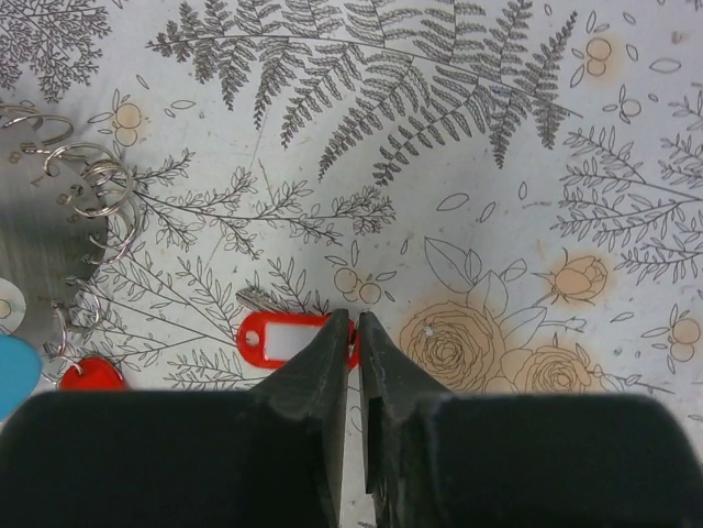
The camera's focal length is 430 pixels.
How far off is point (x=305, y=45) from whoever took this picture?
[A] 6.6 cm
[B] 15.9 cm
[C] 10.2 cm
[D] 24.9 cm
[B]
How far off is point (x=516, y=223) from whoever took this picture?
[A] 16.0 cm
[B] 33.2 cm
[A]
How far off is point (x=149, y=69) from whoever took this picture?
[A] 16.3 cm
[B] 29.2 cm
[A]
